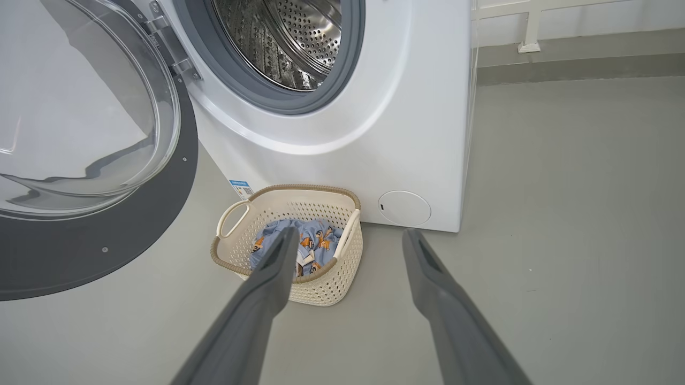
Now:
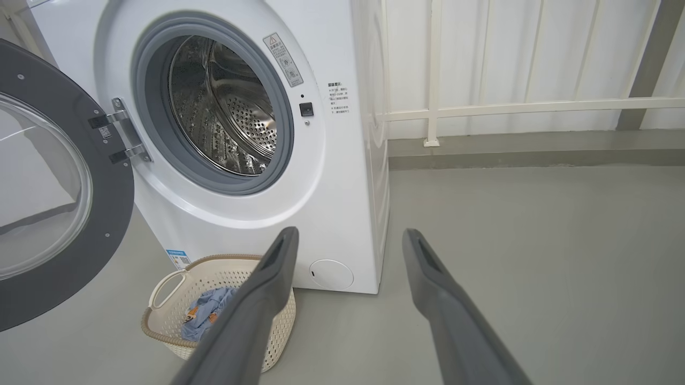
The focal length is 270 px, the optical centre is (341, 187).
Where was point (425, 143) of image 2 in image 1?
[520, 48]
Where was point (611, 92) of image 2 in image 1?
out of view
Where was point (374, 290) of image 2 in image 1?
[455, 227]
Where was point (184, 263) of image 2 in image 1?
[247, 194]
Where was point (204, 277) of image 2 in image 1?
[268, 208]
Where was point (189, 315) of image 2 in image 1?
[256, 245]
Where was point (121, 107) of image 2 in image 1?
[159, 12]
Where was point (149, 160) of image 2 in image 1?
[198, 78]
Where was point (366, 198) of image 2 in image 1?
[462, 110]
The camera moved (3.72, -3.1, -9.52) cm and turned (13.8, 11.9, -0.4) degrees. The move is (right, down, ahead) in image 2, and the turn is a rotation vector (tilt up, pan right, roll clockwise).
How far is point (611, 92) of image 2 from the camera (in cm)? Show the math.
In image 1: out of view, so can't triangulate
Estimated depth: about 104.3 cm
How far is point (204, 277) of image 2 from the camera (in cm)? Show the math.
In image 1: (268, 208)
Lens distortion: small
Corrected for the turn = (268, 208) rotated by (-13.8, -11.9, 0.4) degrees = (197, 280)
Parallax in x = 197 - 204 = -7 px, too small to triangulate
Estimated depth: about 65.5 cm
